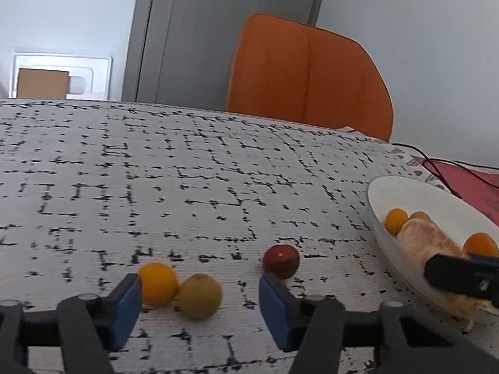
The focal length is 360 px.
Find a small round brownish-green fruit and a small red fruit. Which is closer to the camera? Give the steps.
Small round brownish-green fruit: at (199, 297), depth ≈ 19.1 cm
Small red fruit: at (283, 258), depth ≈ 22.9 cm
Depths: 19.1 < 22.9
Answer: small round brownish-green fruit
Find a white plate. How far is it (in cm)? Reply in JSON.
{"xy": [453, 214], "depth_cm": 33.6}
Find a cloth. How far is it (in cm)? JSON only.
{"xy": [37, 203], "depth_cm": 24.9}
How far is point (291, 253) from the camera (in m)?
0.230
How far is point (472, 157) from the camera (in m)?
0.838
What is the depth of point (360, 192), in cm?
37.8
